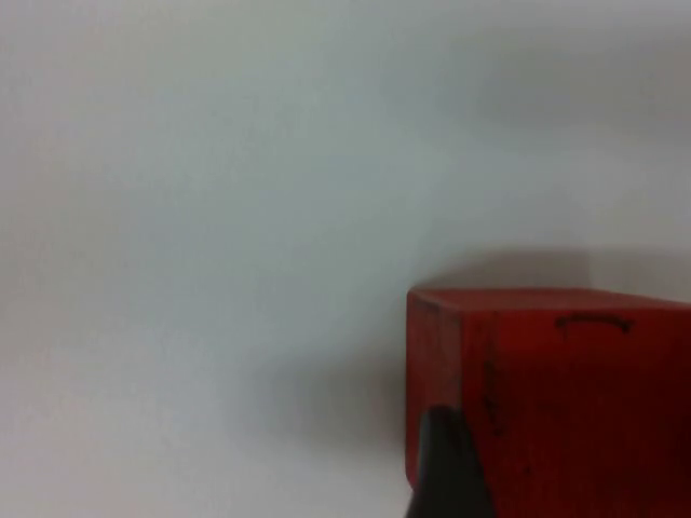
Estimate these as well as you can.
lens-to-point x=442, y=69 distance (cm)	16.8
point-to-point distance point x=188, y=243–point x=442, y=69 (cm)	7.8
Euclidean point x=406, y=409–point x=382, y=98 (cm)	8.0
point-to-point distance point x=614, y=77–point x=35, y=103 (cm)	14.6
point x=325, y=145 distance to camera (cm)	16.8
